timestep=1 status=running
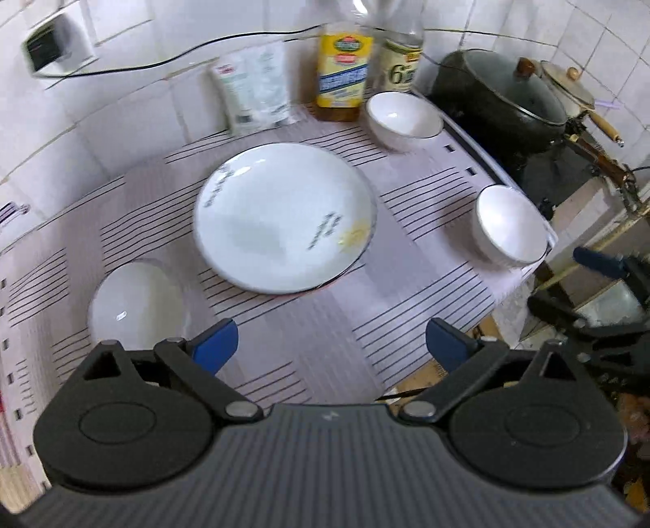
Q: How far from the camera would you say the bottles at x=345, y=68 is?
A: 38.7 cm
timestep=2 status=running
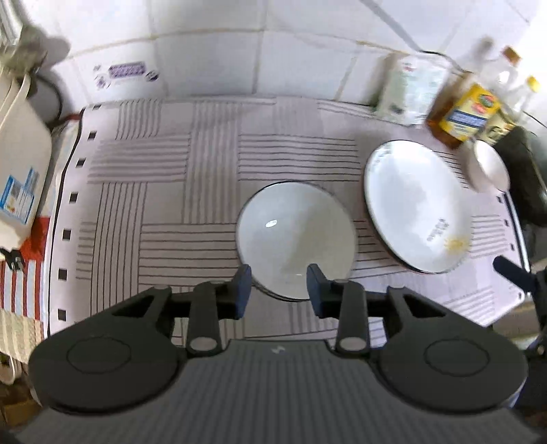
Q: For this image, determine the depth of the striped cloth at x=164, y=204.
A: 31.2 cm
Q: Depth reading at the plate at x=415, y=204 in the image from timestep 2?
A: 36.1 cm
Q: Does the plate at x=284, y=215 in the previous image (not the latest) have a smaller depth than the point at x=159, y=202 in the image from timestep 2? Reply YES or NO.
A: NO
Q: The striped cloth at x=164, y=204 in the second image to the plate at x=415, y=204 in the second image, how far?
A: 36.6 cm
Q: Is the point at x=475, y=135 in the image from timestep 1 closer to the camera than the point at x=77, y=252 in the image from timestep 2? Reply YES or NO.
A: NO
